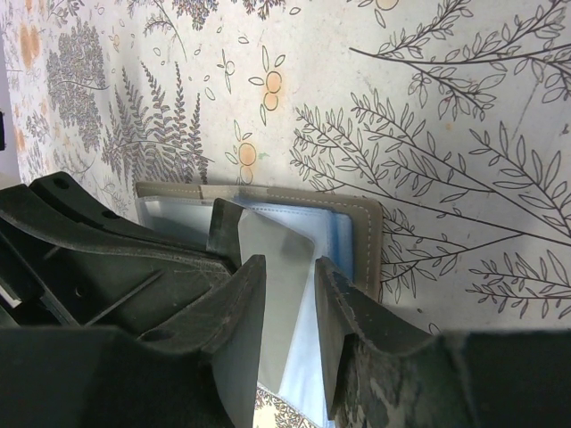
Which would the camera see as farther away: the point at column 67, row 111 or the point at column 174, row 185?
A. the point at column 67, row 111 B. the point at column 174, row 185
A. the point at column 67, row 111
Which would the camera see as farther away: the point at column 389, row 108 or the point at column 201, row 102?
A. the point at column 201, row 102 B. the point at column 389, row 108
A. the point at column 201, row 102
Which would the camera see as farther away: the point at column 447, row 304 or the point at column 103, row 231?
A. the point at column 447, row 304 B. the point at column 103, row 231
B. the point at column 103, row 231
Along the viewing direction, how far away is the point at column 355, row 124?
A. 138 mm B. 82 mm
A. 138 mm
